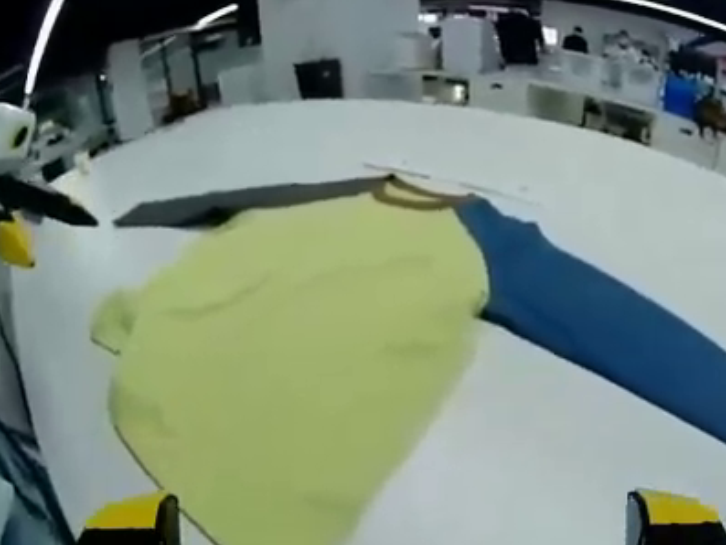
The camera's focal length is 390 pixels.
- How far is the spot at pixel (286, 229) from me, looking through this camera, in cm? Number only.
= 44.3
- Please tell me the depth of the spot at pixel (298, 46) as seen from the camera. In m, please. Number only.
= 2.865
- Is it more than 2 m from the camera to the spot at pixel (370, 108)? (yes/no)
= no
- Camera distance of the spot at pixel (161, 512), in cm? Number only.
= 8.1
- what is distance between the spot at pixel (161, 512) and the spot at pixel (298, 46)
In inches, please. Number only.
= 136.4
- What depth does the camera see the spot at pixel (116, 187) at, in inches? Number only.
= 32.8
